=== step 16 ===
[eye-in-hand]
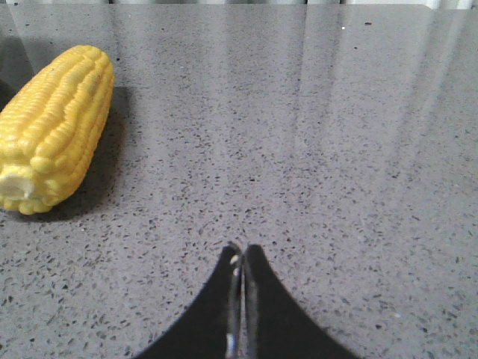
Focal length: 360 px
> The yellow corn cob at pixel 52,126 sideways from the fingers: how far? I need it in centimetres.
left: 9.0 cm
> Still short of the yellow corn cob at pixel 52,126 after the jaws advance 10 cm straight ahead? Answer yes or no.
no
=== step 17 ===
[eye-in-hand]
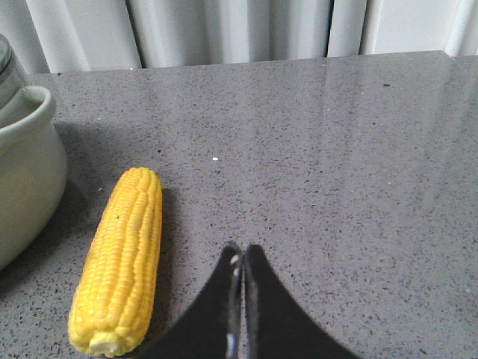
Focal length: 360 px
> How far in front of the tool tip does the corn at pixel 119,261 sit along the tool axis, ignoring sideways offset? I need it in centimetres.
10.6 cm
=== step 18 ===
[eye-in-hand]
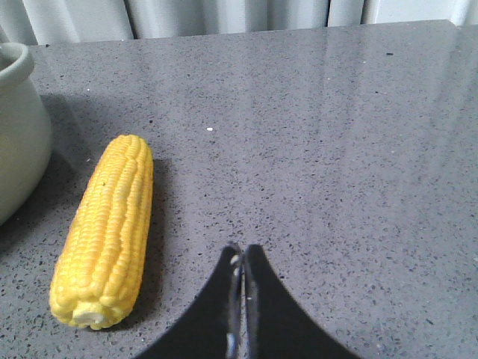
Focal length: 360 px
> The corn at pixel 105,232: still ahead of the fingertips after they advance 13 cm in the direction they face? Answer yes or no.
no
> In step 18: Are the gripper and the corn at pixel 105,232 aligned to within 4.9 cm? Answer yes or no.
no
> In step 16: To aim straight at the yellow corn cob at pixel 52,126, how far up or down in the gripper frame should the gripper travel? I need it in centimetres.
up: 2.9 cm
